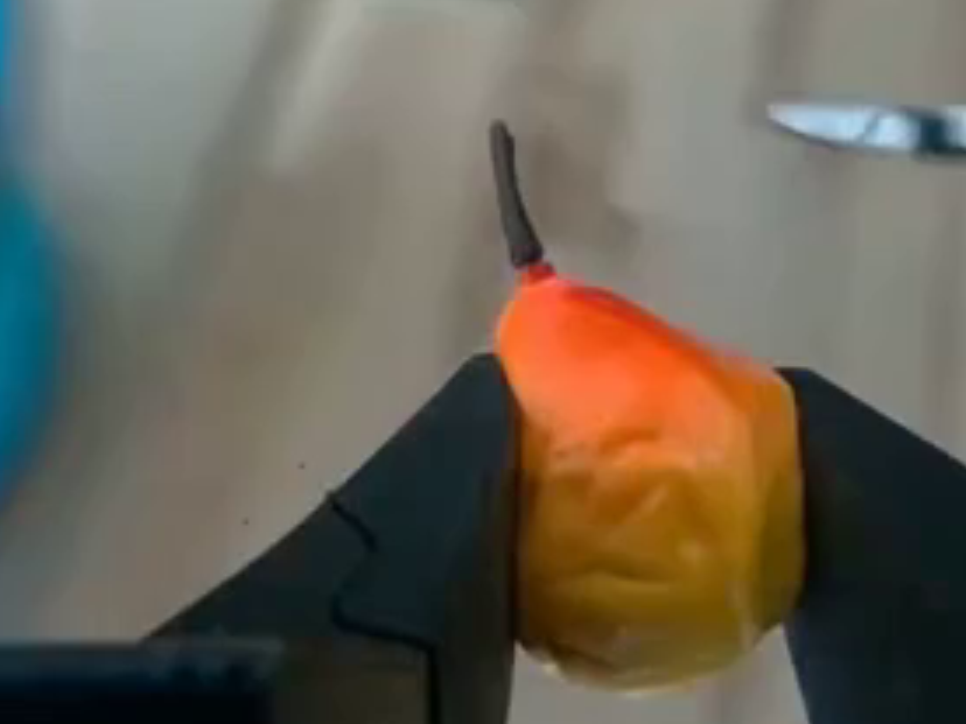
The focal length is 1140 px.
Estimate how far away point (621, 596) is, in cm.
8.8
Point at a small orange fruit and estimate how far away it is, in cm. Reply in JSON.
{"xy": [642, 491], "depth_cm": 8.8}
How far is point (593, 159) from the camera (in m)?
0.448
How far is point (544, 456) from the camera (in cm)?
9.2
